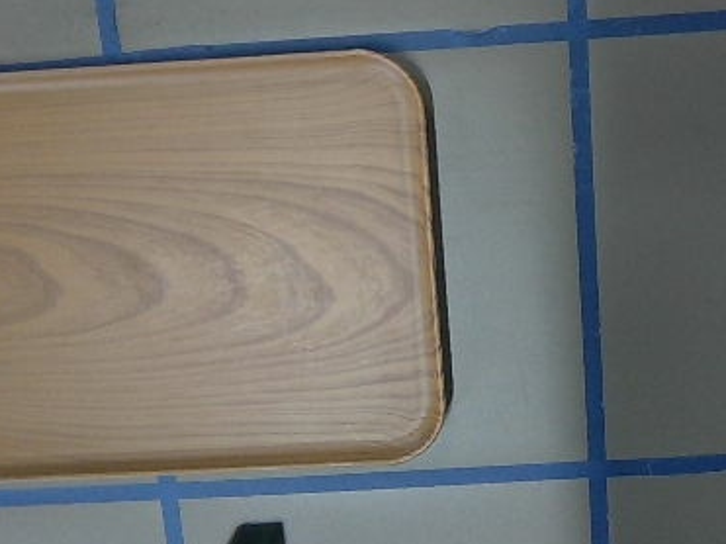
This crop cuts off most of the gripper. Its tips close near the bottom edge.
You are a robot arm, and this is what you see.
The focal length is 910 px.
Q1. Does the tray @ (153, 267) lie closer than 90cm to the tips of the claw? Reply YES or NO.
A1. YES.

